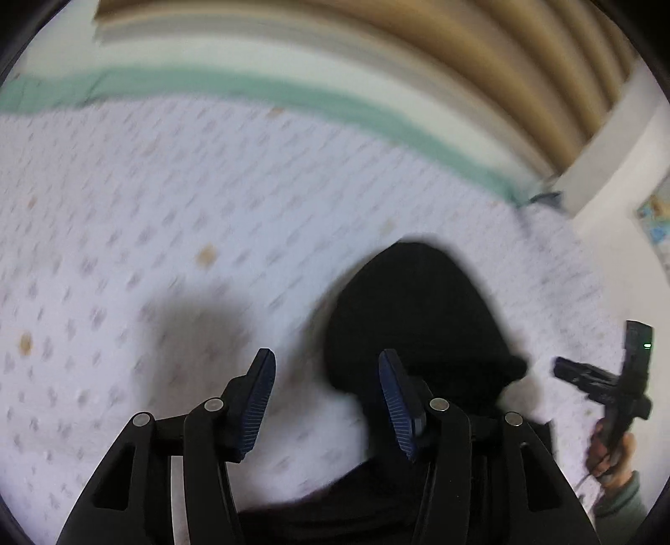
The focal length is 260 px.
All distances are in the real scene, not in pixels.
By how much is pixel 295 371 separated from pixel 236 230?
14.9cm

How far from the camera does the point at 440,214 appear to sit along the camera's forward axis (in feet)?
1.360

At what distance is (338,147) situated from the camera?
37.2 centimetres

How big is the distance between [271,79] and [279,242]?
365 mm

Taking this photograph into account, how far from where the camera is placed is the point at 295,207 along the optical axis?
0.961 feet

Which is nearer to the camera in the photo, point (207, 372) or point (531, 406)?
point (207, 372)

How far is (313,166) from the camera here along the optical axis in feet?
1.095

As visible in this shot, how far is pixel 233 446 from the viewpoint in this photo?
6.4 centimetres

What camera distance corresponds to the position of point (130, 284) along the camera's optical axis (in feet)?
0.580

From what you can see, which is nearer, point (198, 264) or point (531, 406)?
point (198, 264)

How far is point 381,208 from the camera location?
1.156 ft

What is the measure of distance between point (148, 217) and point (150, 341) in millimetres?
127

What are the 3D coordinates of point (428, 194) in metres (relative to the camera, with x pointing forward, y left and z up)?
(0.424, -0.177, 0.164)

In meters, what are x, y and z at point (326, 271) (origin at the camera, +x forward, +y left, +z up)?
(0.272, 0.004, 0.015)

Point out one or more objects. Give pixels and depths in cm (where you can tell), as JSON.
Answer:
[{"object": "black hooded garment", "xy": [415, 318]}, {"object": "white bedspread", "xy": [168, 210], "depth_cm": 22.0}]

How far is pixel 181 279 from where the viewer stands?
0.663 feet

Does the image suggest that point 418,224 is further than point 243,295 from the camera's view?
Yes

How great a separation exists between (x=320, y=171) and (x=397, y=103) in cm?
32.1
